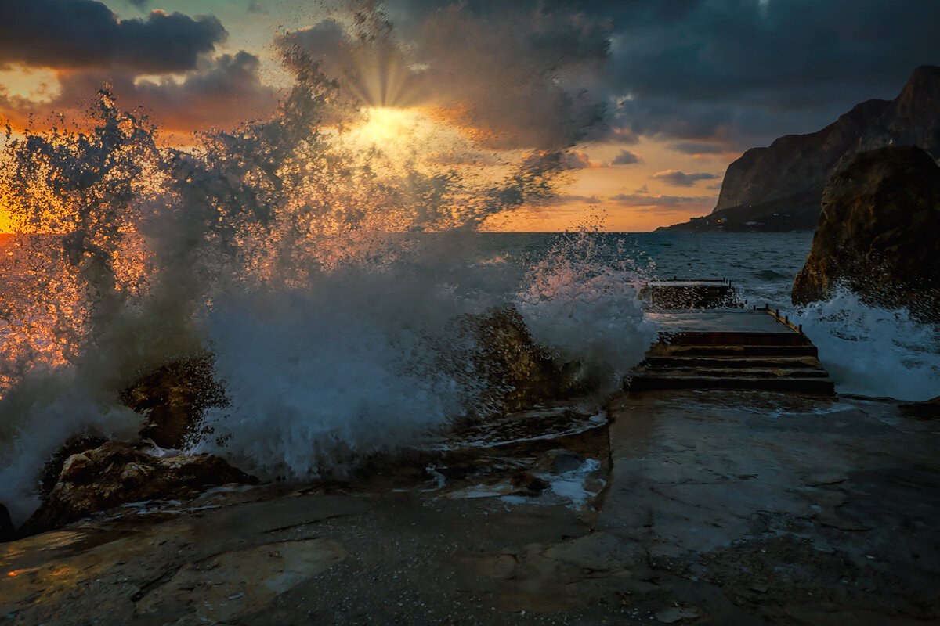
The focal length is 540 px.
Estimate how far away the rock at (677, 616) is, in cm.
204.5
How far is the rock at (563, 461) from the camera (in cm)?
408.6
